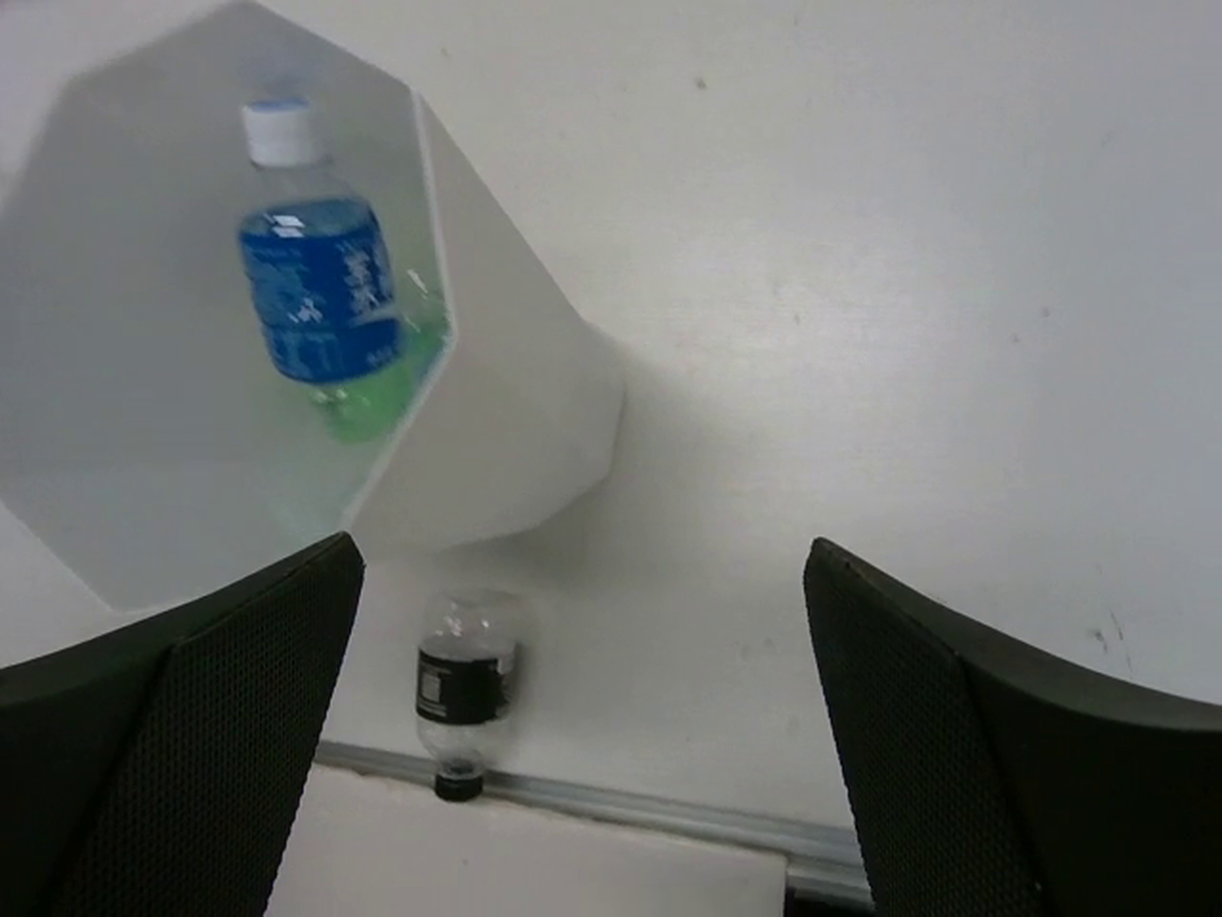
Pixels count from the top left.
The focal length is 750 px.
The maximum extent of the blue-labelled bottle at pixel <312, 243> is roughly 15.2 centimeters.
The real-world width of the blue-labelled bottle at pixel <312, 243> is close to 5.9 centimeters.
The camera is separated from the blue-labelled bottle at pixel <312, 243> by 31.2 centimeters.
